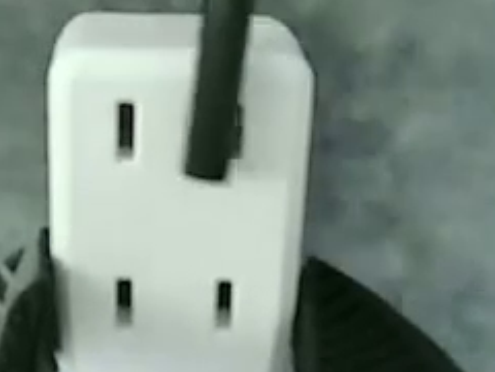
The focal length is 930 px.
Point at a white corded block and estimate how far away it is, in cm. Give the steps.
Location: (180, 267)
Edges: (50, 227), (302, 227)
Size in pixels = 302 - 50 = 252 px
Actual size: about 2.9 cm
Distance = focal length * actual size / size in pixels = 930 * 2.9 / 252 = 10.7 cm
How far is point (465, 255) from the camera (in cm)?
12.7
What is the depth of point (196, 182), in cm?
10.4
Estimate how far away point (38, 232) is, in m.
0.124
